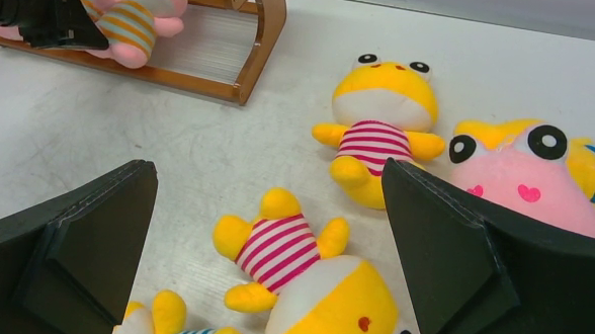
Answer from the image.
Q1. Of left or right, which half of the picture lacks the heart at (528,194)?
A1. left

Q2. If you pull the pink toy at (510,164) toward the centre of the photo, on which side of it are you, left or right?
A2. left

